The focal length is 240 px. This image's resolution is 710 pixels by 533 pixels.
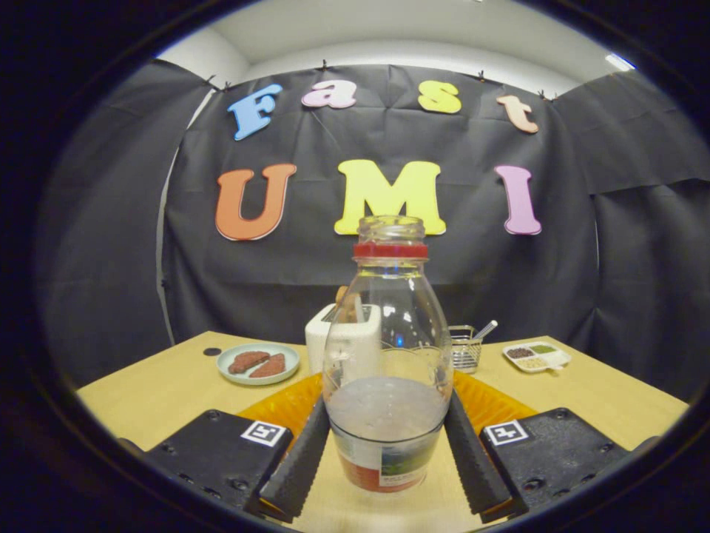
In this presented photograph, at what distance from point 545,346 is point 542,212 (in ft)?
1.769

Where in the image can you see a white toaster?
(342, 332)

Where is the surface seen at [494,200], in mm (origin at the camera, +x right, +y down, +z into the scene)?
(447, -257, 673)

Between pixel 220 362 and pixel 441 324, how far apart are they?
0.526m

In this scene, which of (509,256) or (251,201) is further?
(251,201)

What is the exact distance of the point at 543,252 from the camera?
0.656 meters

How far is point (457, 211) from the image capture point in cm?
69.0

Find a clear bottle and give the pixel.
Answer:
[387, 355]

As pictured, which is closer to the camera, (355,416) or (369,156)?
(355,416)

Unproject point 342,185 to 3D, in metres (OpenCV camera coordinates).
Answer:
(-0.047, -0.293, 0.729)

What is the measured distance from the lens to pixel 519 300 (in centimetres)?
66.3

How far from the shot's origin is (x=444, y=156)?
2.334ft

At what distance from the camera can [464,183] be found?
27.35 inches

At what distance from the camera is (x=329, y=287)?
0.709 meters

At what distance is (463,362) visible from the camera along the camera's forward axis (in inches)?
16.67

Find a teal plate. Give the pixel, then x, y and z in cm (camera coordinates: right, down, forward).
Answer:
[258,363], at (-22.4, 24.2, 47.5)

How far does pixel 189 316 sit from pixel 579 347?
5.225ft

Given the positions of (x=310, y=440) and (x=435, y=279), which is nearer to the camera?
(x=310, y=440)

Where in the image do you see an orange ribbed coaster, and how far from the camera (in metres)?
(280,406), 0.089 metres

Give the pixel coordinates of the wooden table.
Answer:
(151, 392)

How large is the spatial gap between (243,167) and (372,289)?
91.8 cm

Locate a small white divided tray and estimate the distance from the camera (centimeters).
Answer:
(536, 358), 40.5 centimeters

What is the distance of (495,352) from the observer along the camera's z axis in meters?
0.493
